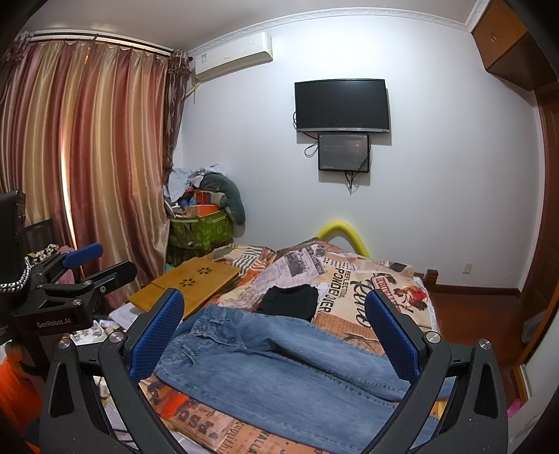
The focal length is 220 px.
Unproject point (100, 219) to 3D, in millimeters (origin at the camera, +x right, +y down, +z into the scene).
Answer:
(-1354, -108, 1291)

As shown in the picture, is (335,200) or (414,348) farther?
(335,200)

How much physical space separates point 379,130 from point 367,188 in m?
0.465

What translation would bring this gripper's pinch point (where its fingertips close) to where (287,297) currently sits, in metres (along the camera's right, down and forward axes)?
(0.051, 0.199, 0.641)

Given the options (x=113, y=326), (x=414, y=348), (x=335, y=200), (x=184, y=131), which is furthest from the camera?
(x=184, y=131)

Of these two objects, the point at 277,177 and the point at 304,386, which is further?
the point at 277,177

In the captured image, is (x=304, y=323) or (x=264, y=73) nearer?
(x=304, y=323)

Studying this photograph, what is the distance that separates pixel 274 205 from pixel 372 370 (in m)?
1.664

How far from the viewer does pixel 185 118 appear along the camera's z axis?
6.815ft

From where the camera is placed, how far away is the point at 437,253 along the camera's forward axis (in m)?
1.407

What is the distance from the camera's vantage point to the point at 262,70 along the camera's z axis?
5.185 feet

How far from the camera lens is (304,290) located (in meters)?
0.759

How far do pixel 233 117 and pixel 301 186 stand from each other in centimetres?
94.9

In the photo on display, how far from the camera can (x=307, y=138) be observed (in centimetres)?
162.5

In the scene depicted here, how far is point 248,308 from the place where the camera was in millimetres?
787

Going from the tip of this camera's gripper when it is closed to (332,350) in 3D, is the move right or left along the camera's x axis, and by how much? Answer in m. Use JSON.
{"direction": "right", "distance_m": 0.140}

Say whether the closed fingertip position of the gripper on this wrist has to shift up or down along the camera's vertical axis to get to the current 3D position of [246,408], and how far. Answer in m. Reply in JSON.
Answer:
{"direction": "down", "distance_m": 0.272}

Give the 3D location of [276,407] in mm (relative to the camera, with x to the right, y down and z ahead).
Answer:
(6, 309, 291)

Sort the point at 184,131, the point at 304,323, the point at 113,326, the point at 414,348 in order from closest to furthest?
the point at 414,348, the point at 304,323, the point at 113,326, the point at 184,131

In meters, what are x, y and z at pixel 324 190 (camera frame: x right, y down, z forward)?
(0.415, -0.341, 1.697)

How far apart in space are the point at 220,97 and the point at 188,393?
2.294 m

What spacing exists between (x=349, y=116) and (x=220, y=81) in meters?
1.367

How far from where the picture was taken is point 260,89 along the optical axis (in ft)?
5.411

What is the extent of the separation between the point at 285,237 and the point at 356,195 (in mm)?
734

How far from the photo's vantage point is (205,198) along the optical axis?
1871 mm

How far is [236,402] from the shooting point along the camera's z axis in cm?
29.8

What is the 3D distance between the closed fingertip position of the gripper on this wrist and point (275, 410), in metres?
0.314
